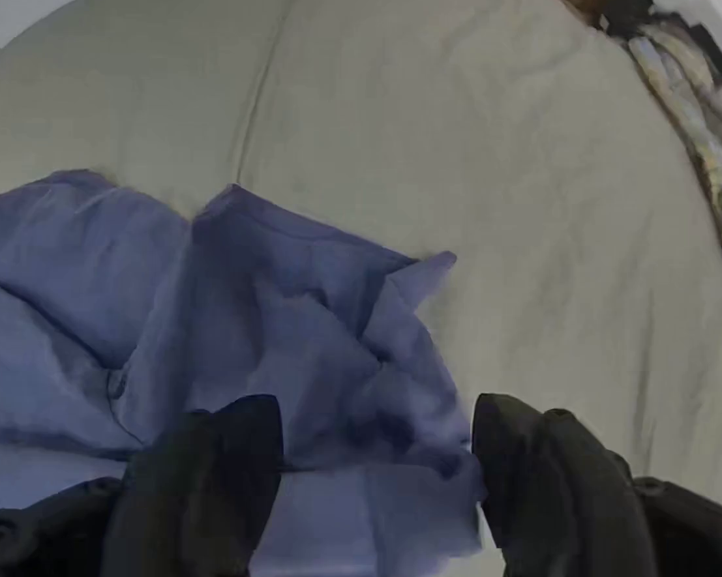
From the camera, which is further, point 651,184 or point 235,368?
point 651,184

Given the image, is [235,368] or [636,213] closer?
[235,368]

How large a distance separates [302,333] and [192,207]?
0.117 m

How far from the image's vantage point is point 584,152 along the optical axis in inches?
9.12

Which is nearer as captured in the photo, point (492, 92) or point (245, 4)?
point (492, 92)

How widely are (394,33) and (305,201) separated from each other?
0.700ft

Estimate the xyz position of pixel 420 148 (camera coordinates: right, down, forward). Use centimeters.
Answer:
(4.0, -9.4, 23.7)

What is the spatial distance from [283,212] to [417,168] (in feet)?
0.299

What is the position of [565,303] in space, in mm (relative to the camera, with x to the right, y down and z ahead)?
(116, 11, 191)

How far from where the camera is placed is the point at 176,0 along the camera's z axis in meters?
0.387

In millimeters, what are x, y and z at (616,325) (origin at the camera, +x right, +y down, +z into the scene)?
(148, 25, 183)

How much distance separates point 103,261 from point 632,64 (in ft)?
1.710

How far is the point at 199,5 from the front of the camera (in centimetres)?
36.5

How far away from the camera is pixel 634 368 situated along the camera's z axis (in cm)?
17.3

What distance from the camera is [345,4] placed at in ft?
1.076

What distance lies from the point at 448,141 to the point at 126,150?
262 mm

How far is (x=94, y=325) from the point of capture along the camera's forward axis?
19.6cm

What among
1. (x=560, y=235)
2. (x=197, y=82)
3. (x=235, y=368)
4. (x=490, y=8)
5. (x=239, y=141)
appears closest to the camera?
(x=235, y=368)

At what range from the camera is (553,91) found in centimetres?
25.8

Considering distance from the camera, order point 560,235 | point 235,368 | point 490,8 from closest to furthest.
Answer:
point 235,368 → point 560,235 → point 490,8

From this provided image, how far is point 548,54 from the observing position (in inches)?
11.06

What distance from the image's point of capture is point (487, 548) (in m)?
0.152

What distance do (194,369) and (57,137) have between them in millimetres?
320
